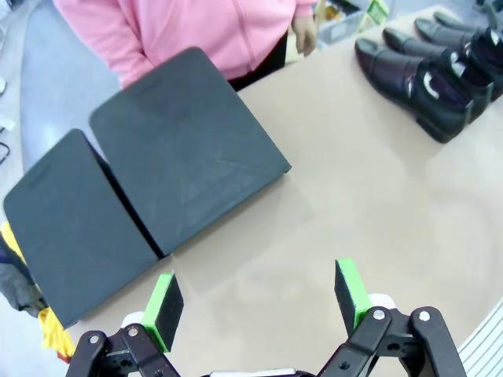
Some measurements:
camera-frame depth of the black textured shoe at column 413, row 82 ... 40.2cm
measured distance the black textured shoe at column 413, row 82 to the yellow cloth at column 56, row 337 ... 122.5cm
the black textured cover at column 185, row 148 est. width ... 21.3cm
